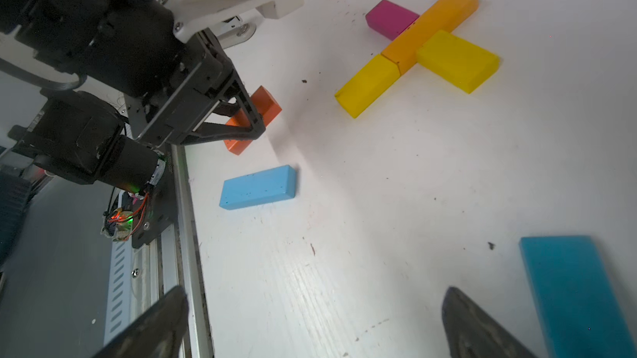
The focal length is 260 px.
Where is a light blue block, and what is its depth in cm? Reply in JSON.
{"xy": [269, 185], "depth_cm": 25.4}
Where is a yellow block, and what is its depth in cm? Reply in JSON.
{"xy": [451, 57], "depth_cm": 22.0}
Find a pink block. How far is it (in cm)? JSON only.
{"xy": [390, 18], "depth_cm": 27.8}
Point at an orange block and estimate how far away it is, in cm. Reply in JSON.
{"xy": [457, 4], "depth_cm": 24.0}
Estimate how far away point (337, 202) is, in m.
0.226
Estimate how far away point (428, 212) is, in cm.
18.7
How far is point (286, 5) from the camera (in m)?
0.176
